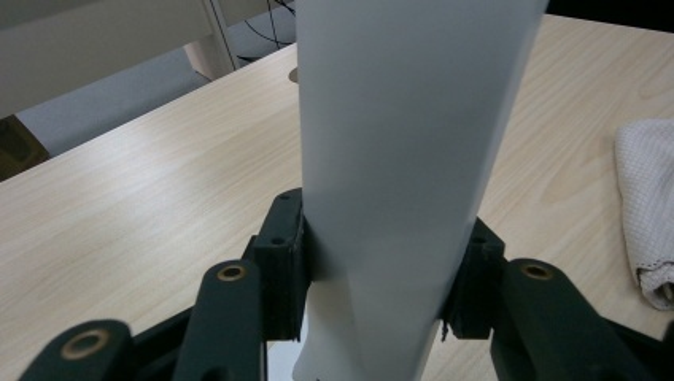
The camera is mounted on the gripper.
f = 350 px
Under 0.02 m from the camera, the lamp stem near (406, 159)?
No.

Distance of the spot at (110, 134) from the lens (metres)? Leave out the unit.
0.341

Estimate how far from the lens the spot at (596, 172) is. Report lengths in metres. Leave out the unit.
0.220

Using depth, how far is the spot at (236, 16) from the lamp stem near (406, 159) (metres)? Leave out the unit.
1.686

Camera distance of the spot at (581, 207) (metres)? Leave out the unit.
0.203

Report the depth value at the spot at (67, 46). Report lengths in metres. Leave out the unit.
1.155

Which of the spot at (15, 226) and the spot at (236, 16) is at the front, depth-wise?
spot at (15, 226)

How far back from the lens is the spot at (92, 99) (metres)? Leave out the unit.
1.903

